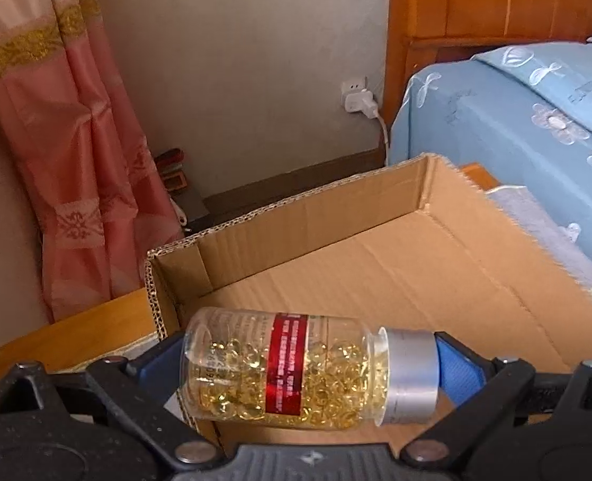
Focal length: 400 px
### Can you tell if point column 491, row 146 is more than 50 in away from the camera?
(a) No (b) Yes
(a)

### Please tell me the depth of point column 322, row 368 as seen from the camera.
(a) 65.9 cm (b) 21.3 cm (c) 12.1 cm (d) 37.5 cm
(c)

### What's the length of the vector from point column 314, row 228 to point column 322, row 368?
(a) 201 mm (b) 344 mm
(a)

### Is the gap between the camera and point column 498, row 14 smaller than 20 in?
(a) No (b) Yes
(a)

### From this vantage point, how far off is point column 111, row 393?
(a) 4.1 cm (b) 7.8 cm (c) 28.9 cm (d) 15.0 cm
(b)

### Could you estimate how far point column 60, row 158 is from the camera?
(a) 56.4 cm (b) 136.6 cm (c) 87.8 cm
(a)

